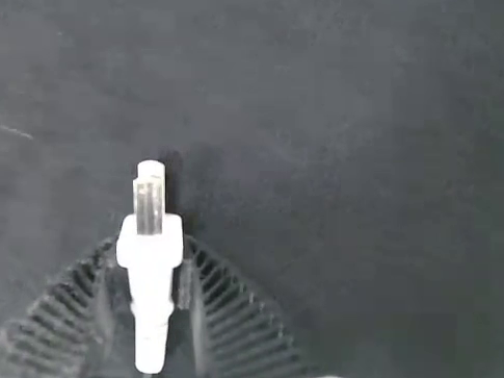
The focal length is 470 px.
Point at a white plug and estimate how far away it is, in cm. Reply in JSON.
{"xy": [151, 242], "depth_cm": 10.9}
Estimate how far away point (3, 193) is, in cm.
12.3
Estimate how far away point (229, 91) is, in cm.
11.6
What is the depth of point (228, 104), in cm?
11.7
